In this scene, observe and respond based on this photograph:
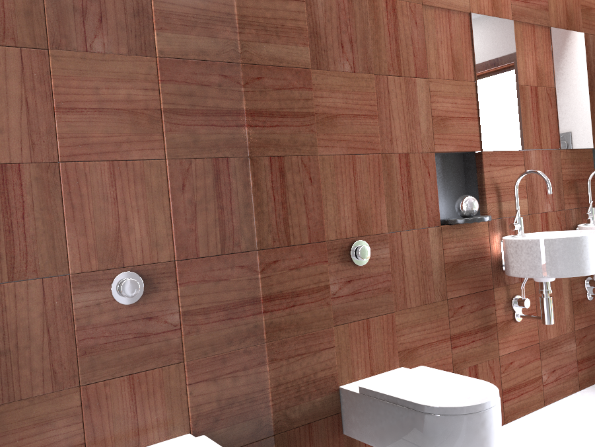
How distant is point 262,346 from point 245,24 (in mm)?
1078

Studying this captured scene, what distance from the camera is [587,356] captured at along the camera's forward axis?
1.06m

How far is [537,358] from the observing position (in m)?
1.14

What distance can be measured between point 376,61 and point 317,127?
288 millimetres

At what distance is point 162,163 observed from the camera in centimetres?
182

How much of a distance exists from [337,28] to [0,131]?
3.08 feet

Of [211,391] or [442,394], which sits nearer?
[442,394]

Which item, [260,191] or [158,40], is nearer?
[158,40]

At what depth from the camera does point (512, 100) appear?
1.14 metres

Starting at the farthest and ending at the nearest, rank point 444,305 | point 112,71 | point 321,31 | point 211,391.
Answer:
point 211,391
point 112,71
point 321,31
point 444,305

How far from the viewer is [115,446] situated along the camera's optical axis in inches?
67.3

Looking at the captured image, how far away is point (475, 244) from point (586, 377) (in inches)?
12.9

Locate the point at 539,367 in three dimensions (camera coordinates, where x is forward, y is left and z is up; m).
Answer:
(1.14, -0.47, -0.28)

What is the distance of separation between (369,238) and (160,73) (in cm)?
85

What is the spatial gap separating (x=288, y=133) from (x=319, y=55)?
0.26 m

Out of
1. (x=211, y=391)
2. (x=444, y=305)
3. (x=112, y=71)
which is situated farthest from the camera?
(x=211, y=391)

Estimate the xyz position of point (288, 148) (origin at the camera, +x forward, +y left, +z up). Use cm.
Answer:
(178, 3, 23)

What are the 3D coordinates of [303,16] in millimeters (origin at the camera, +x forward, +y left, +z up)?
(1667, -17, 592)

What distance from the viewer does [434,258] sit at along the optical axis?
1.34m

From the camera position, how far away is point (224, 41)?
6.38ft

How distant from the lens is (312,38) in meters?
1.64

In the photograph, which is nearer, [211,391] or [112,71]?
[112,71]

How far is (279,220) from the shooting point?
1865mm
